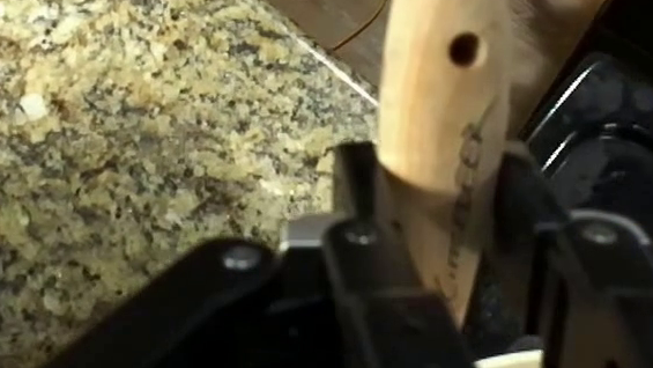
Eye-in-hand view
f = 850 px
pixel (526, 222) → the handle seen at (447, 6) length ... 4 cm.
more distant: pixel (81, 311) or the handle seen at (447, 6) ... Pixel (81, 311).
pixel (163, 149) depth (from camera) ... 45 cm.
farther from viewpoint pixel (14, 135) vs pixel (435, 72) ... Pixel (14, 135).
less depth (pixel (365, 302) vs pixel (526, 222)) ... Pixel (365, 302).
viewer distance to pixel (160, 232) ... 44 cm.
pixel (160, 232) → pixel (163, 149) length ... 4 cm.
